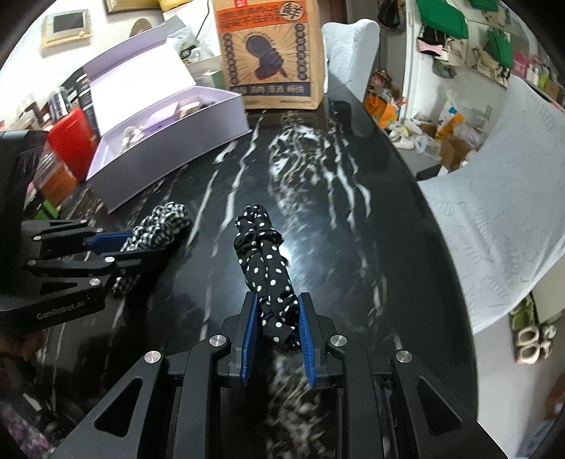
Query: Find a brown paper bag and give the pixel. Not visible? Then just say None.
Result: 270,56
